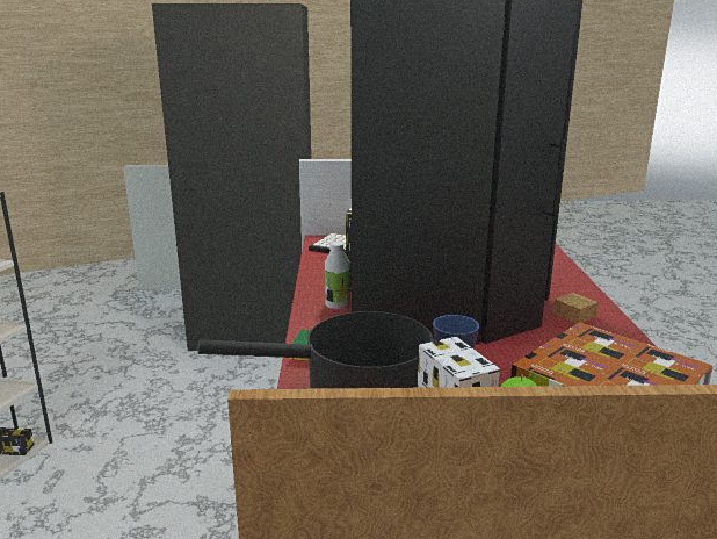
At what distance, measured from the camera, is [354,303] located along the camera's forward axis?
4.242 ft

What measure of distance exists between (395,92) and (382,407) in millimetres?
627

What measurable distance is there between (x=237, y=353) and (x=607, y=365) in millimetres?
593

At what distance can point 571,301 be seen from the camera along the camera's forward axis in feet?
4.503

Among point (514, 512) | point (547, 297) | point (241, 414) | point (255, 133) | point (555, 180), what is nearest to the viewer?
point (241, 414)

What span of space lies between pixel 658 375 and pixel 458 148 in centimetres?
49.7

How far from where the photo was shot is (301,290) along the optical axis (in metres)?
1.519

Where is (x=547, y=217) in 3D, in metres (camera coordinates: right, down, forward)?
(0.359, -0.098, 1.242)

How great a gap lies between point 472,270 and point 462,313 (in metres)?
0.090

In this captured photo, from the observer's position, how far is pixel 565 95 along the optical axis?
117.1 centimetres

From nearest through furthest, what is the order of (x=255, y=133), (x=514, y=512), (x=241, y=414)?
1. (x=241, y=414)
2. (x=514, y=512)
3. (x=255, y=133)

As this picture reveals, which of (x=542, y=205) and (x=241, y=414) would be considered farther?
(x=542, y=205)

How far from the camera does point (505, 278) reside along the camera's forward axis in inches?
48.54

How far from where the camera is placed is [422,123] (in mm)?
1143

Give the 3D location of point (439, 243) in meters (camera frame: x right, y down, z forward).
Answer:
(0.150, -0.049, 1.212)

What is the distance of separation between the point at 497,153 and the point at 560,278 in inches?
22.47

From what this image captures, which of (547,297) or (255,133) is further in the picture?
(255,133)

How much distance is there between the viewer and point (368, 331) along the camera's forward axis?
1139 millimetres

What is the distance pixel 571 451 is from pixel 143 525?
170.6 cm

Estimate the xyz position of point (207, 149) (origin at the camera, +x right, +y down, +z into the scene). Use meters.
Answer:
(-0.651, -0.516, 2.803)

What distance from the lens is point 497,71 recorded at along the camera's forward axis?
1087 mm

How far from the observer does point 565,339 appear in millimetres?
1146

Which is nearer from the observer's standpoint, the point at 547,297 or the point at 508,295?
the point at 508,295
